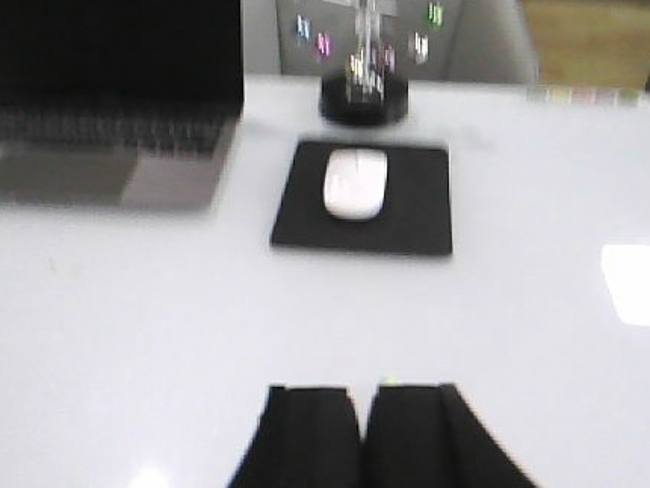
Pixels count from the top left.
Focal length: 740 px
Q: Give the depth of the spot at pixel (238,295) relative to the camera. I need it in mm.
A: Roughly 611 mm.
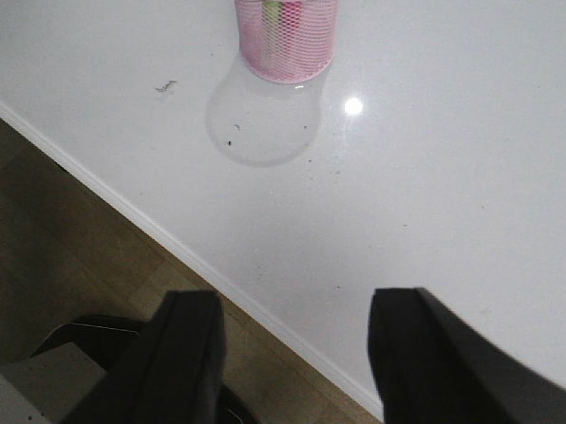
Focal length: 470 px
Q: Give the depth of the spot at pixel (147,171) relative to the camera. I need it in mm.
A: Roughly 362 mm.
